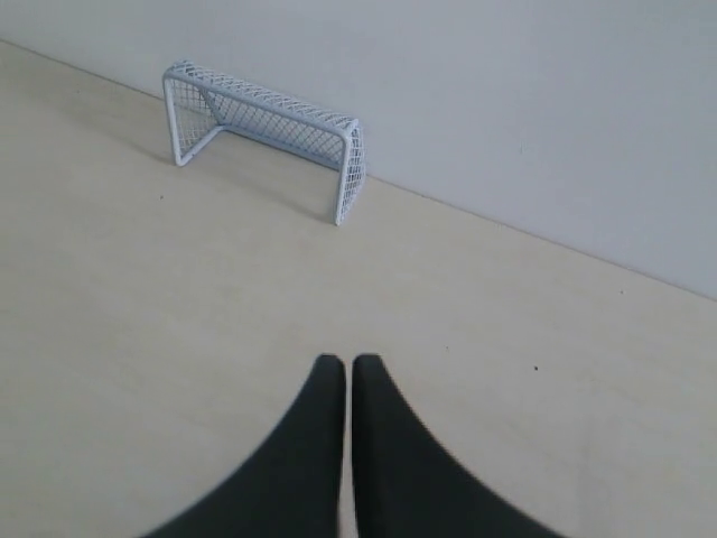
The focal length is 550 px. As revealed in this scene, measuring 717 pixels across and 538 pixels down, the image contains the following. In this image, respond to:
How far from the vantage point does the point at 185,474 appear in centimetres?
41.1

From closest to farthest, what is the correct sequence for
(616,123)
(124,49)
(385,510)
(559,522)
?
(385,510), (559,522), (616,123), (124,49)

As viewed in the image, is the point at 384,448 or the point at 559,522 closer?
the point at 384,448

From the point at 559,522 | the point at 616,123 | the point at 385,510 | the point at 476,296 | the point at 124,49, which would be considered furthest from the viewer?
the point at 124,49

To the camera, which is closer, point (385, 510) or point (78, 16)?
point (385, 510)

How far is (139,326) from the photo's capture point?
0.49 metres

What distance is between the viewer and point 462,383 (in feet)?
1.60

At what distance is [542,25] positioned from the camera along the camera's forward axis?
1.496 feet

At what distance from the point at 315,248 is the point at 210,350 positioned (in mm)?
153

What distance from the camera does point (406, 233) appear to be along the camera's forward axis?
1.978ft

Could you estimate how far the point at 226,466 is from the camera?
41.8cm

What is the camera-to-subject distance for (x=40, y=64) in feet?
2.37

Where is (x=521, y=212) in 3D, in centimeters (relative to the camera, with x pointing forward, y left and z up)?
(60.4, -18.0, 3.6)

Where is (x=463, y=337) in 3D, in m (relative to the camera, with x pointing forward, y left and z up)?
(0.521, -0.101, -0.087)

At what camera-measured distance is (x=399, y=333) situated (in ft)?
1.69

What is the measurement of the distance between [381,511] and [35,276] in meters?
0.53

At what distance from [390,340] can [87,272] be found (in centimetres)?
28.8

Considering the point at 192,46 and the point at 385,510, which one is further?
the point at 192,46

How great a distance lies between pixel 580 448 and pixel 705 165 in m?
0.27

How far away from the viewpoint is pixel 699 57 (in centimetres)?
42.8

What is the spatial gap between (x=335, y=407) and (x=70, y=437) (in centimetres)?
40.7

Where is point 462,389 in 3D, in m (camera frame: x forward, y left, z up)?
(0.484, -0.092, -0.126)

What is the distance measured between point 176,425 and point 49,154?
1.186 feet
